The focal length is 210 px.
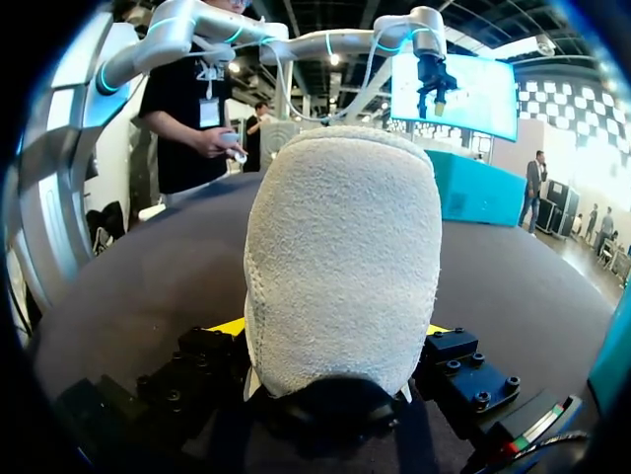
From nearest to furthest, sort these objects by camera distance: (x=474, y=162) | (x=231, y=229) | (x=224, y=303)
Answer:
1. (x=224, y=303)
2. (x=231, y=229)
3. (x=474, y=162)

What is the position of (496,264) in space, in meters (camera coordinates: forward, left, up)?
(0.232, -0.246, -0.032)

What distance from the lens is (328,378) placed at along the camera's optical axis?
51mm

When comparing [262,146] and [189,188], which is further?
[262,146]

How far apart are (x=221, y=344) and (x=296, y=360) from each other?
0.04 meters

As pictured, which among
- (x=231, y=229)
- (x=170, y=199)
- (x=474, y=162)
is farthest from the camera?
(x=170, y=199)

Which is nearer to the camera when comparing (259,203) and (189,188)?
(259,203)

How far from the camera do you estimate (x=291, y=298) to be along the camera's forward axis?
2.20 inches

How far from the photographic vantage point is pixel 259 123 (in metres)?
2.71

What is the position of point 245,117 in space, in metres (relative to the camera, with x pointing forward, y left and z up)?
(4.371, 2.192, 3.266)

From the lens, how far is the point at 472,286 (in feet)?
0.62

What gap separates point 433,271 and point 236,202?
445 mm

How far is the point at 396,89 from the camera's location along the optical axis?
128.0 cm

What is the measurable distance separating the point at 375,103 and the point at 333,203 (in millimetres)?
6491

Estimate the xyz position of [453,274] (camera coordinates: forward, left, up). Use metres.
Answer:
(0.214, -0.147, -0.037)

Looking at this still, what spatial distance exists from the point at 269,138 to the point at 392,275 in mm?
3313

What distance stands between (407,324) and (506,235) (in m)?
0.47

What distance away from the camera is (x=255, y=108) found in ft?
8.94

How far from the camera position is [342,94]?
5.42m

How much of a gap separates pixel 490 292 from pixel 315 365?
0.23 metres

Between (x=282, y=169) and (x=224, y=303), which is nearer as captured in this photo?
(x=282, y=169)

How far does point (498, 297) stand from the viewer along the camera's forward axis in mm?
169

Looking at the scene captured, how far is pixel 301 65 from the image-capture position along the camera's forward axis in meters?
4.31
